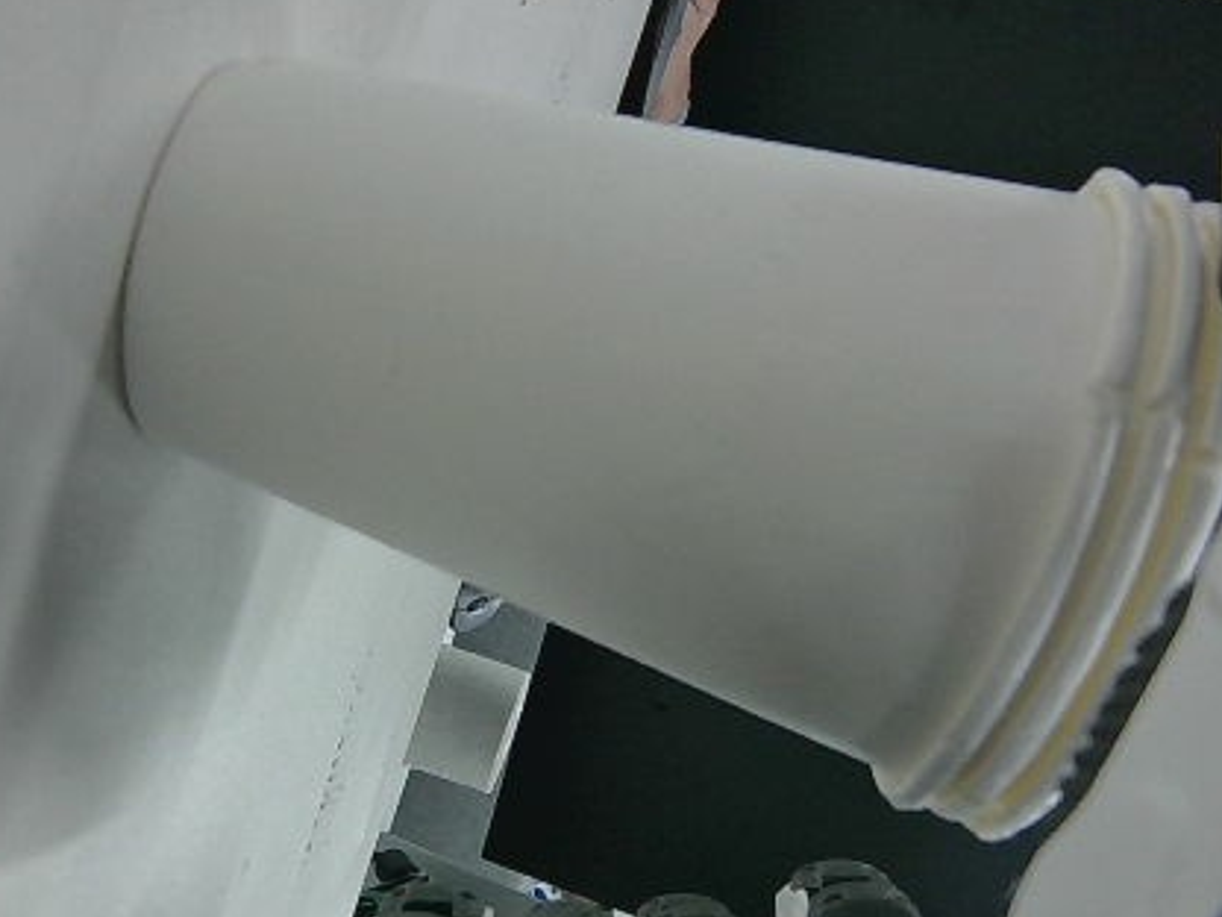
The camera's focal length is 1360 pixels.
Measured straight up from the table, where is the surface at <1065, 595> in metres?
roughly 0.110 metres
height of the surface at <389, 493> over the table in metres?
roughly 0.038 metres
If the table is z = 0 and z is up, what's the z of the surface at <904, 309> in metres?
roughly 0.086 metres
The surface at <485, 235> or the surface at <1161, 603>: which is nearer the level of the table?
the surface at <485, 235>
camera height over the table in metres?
roughly 0.072 metres
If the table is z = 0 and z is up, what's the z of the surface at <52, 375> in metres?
roughly 0.000 metres
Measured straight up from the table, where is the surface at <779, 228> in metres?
roughly 0.072 metres
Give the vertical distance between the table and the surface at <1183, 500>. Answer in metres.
roughly 0.116 metres
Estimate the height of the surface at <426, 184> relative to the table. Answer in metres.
roughly 0.032 metres
